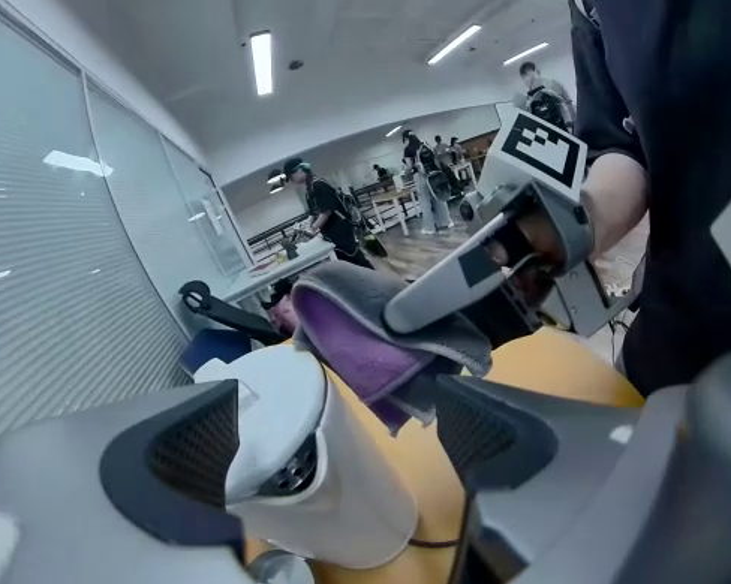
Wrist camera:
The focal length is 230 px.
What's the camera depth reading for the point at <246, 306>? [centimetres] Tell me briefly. Maybe 182 cm.
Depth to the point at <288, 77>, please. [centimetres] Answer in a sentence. It's about 269 cm away.
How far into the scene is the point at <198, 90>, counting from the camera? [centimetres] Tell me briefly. Roughly 193 cm from the viewpoint.
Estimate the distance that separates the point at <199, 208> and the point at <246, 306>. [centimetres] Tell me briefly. About 124 cm.
